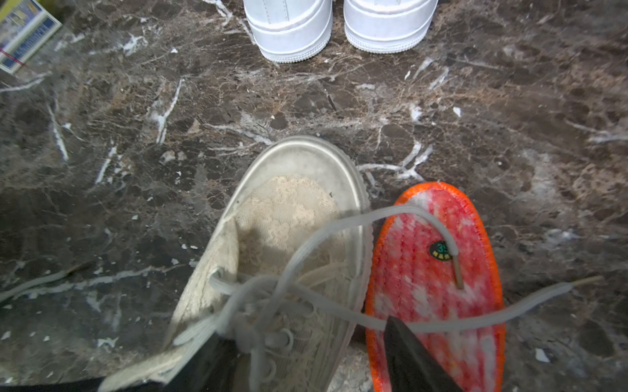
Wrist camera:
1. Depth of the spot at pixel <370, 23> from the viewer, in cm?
17.0
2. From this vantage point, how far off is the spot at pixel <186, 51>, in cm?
24.1
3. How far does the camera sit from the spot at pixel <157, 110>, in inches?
8.9
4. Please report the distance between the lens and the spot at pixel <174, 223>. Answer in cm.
19.2
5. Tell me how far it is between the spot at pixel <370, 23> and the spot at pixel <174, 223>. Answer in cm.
22.2
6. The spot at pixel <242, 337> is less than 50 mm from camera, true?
no
